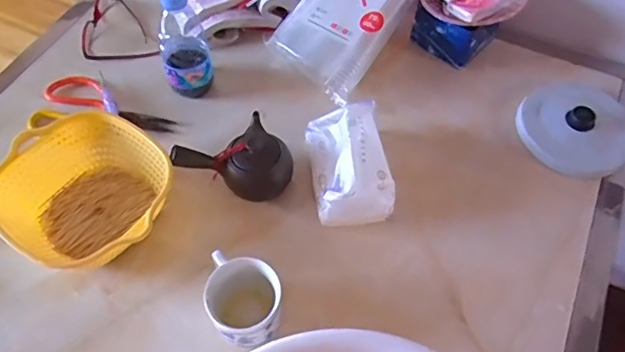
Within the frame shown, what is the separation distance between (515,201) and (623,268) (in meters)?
0.646

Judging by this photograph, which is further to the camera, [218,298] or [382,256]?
[382,256]

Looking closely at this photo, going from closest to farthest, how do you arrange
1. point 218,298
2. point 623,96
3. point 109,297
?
point 218,298
point 109,297
point 623,96

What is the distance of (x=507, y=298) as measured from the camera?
611 mm

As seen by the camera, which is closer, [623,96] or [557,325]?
[557,325]

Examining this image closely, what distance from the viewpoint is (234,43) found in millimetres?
798

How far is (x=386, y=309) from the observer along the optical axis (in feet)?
1.968

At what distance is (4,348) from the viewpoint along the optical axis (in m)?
0.575

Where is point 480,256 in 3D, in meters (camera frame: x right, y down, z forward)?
(0.200, 0.095, 0.644)

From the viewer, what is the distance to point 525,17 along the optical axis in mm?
822

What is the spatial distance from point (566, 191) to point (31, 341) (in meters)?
0.659

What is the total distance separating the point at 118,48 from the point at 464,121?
20.11 inches

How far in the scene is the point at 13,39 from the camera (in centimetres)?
90.0

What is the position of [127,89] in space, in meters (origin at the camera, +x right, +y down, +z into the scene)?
(-0.258, -0.120, 0.752)

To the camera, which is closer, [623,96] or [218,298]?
[218,298]

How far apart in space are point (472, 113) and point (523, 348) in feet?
1.092

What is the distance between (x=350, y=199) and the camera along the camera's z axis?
23.71 inches

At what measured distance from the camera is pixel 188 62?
710 millimetres

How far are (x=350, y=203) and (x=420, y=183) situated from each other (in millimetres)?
127

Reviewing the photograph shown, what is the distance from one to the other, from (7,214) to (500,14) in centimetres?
66.1

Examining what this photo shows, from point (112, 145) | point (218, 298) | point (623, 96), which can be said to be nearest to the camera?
point (218, 298)

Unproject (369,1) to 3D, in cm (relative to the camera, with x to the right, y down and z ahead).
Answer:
(8.1, -24.6, 76.0)

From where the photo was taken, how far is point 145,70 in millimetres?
771
